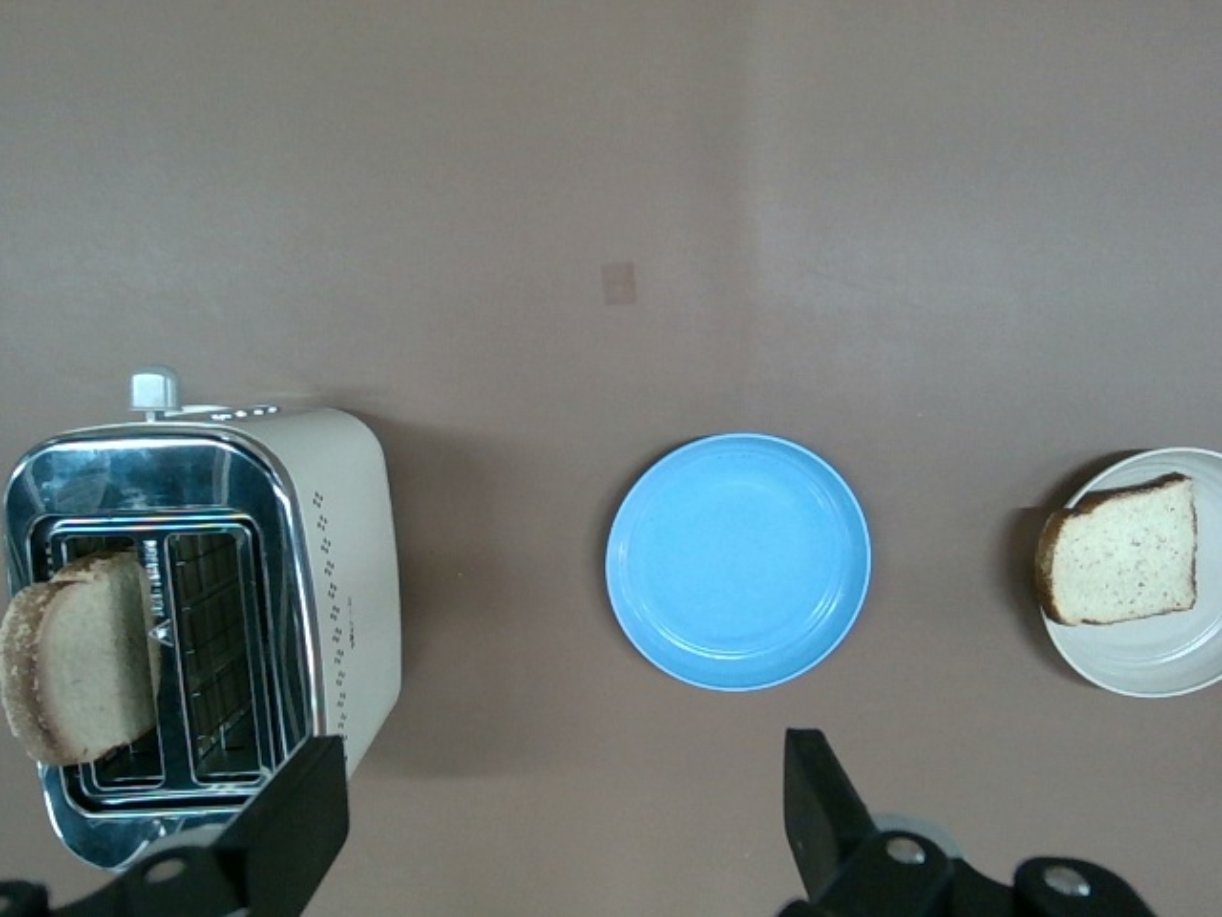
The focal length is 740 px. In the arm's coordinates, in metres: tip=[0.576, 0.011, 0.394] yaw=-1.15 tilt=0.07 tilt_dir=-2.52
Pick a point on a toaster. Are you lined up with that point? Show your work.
Toaster: pixel (354, 554)
Going straight down, the gripper lands at: (596, 466)
Offset right in the picture ≈ -0.148 m
Offset up in the picture ≈ -0.035 m
Picture right, in the arm's axes = (cos(yaw), sin(yaw)) = (cos(-1.15), sin(-1.15)) = (0.408, -0.913)
Picture up, in the arm's axes = (-sin(yaw), cos(yaw)) = (0.913, 0.408)
Move = offset right * picture right + offset up * picture up = -0.148 * (0.408, -0.913) + (-0.035) * (0.913, 0.408) = (-0.092, 0.121) m
New position = tip + move = (0.576, 0.011) + (-0.092, 0.121) = (0.484, 0.132) m
Distance to move = sqrt((-0.092)^2 + 0.121^2) = 0.152 m
Lined up (within 0.02 m)? 0.152 >= 0.02, so no
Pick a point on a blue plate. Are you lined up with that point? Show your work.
Blue plate: pixel (736, 560)
Going straight down, the gripper lands at: (596, 466)
Offset right in the picture ≈ 0.106 m
Offset up in the picture ≈ -0.075 m
Picture right, in the arm's axes = (cos(yaw), sin(yaw)) = (cos(-1.15), sin(-1.15)) = (0.408, -0.913)
Picture up, in the arm's axes = (-sin(yaw), cos(yaw)) = (0.913, 0.408)
Move = offset right * picture right + offset up * picture up = 0.106 * (0.408, -0.913) + (-0.075) * (0.913, 0.408) = (-0.025, -0.127) m
New position = tip + move = (0.576, 0.011) + (-0.025, -0.127) = (0.551, -0.116) m
Distance to move = sqrt((-0.025)^2 + (-0.127)^2) = 0.129 m
Lined up (within 0.02 m)? 0.129 >= 0.02, so no
